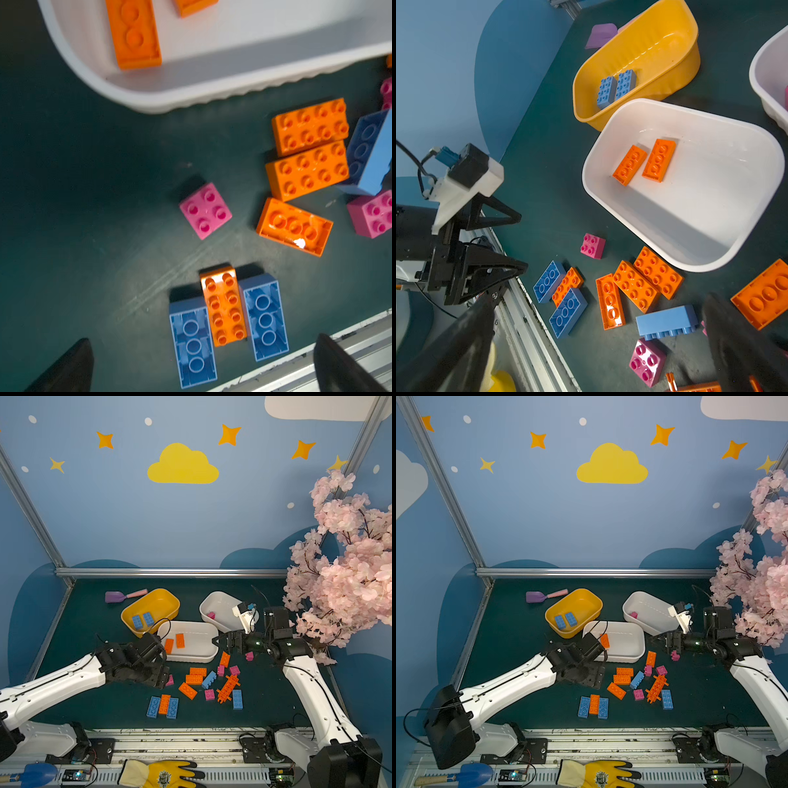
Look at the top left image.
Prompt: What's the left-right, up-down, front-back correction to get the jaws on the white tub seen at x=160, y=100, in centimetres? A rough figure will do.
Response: left by 2 cm, then up by 8 cm, then forward by 7 cm

